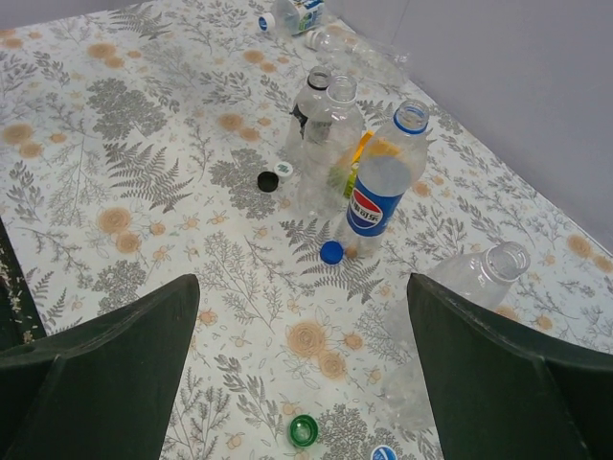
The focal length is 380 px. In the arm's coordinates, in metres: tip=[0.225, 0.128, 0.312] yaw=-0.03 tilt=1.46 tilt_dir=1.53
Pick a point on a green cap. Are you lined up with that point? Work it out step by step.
Green cap: pixel (304, 429)
Spot straight below the gripper: (266, 406)
Offset right in the image ~ 0.040 m
Offset up in the image ~ -0.022 m
Image right, in the arm's axes = (cos(yaw), sin(yaw)) = (cos(-0.03), sin(-0.03)) = (1.000, -0.030)
Image up, in the arm's axes = (-sin(yaw), cos(yaw)) = (0.030, 1.000)
Move = offset right * image right + offset up * image up = 0.040 * (1.000, -0.030) + (-0.022) * (0.030, 1.000) = (0.039, -0.023) m
Goal = tip + move = (0.225, 0.128) + (0.039, -0.023) = (0.264, 0.105) m
Distance to move = sqrt(0.039**2 + (-0.023)**2) = 0.045 m
Lined up (within 0.02 m)? 0.045 >= 0.02, so no
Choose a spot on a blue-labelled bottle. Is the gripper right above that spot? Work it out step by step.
Blue-labelled bottle: pixel (383, 182)
Spot straight below the gripper: (266, 406)
Offset right in the image ~ 0.095 m
Offset up in the image ~ 0.182 m
Image right, in the arm's axes = (cos(yaw), sin(yaw)) = (cos(-0.03), sin(-0.03)) = (1.000, -0.030)
Image up, in the arm's axes = (-sin(yaw), cos(yaw)) = (0.030, 1.000)
Move = offset right * image right + offset up * image up = 0.095 * (1.000, -0.030) + 0.182 * (0.030, 1.000) = (0.100, 0.179) m
Goal = tip + move = (0.225, 0.128) + (0.100, 0.179) = (0.325, 0.307) m
Distance to move = sqrt(0.100**2 + 0.179**2) = 0.205 m
Lined up (within 0.02 m)? 0.205 >= 0.02, so no
